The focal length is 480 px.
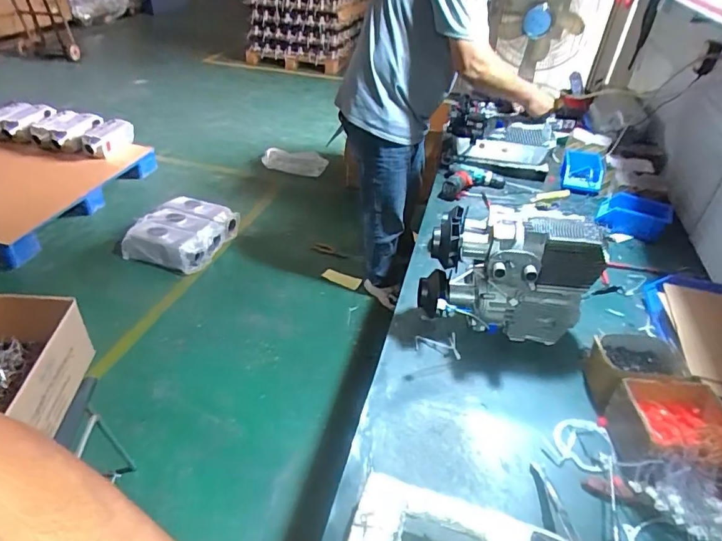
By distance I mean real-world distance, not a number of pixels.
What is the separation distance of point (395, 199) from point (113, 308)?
1.363 metres

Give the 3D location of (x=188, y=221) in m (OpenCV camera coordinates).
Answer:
(-0.825, -0.234, 2.291)

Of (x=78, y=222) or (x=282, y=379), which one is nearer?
(x=282, y=379)

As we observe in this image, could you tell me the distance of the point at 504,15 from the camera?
7.833 ft

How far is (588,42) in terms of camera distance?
2429 mm

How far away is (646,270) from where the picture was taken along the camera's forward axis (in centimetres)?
132.0

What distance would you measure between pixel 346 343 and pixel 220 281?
685mm

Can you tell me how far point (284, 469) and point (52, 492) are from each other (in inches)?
53.93

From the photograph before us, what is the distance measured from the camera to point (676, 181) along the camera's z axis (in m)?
1.533

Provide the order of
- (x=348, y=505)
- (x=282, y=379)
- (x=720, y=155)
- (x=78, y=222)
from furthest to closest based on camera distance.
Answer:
(x=78, y=222)
(x=282, y=379)
(x=720, y=155)
(x=348, y=505)

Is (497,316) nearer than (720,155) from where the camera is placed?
Yes

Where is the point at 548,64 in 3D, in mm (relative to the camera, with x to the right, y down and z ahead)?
(930, -1023, 2440)

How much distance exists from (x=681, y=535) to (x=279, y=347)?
1.445 metres

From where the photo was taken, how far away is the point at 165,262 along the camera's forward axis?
7.224 feet

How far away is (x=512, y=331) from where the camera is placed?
104.8 centimetres

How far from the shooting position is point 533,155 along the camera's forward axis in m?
1.665

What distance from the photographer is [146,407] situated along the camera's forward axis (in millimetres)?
1614

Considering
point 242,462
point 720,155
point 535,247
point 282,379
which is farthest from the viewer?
point 282,379

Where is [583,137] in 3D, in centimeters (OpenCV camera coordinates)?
(84.2, -50.6, 187.3)

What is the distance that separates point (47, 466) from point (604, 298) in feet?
3.928

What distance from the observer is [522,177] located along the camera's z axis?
1.625m

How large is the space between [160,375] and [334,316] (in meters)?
0.734

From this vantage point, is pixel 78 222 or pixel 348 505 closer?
pixel 348 505
